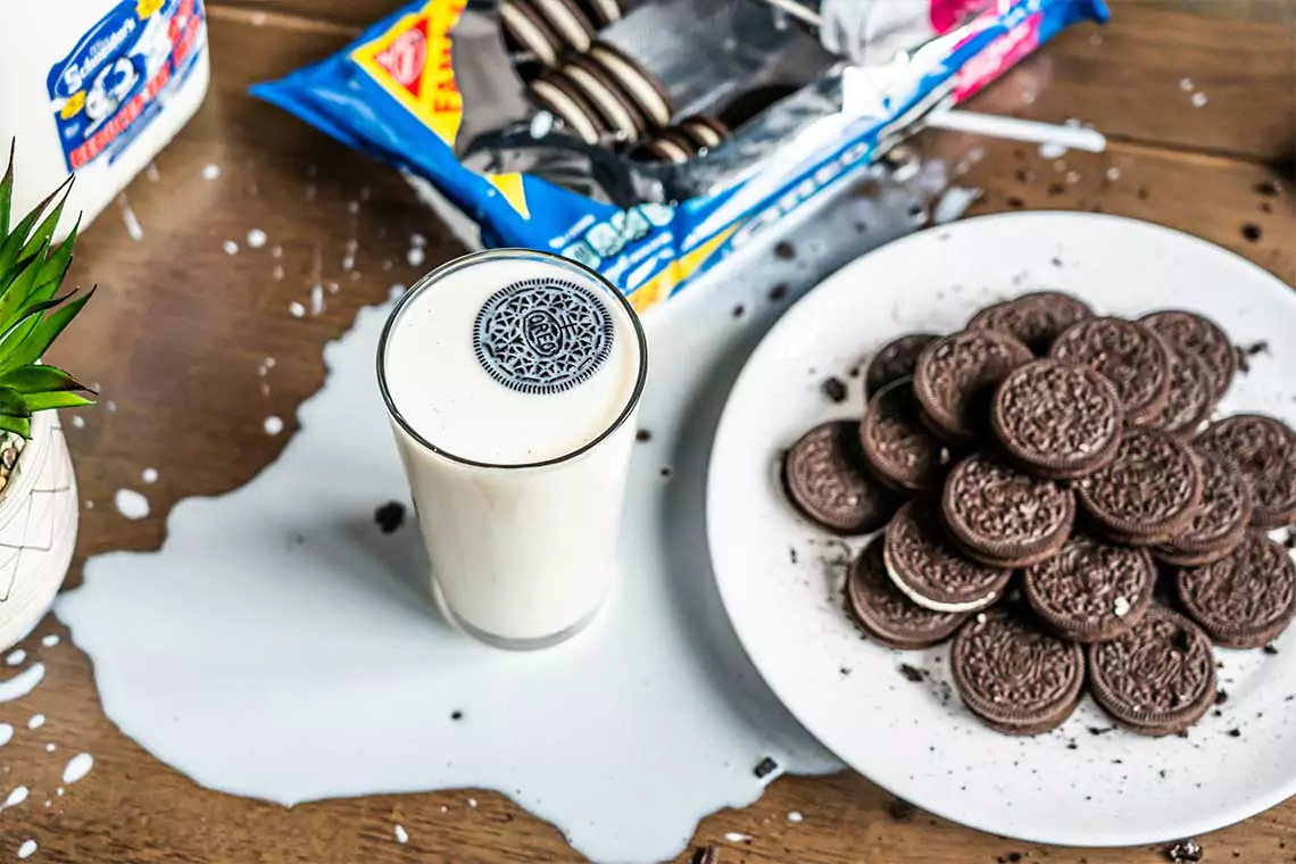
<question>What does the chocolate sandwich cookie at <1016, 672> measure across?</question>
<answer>4.8cm or so.</answer>
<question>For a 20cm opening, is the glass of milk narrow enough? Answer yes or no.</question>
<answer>yes</answer>
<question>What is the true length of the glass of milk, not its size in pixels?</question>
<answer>12.4cm.</answer>
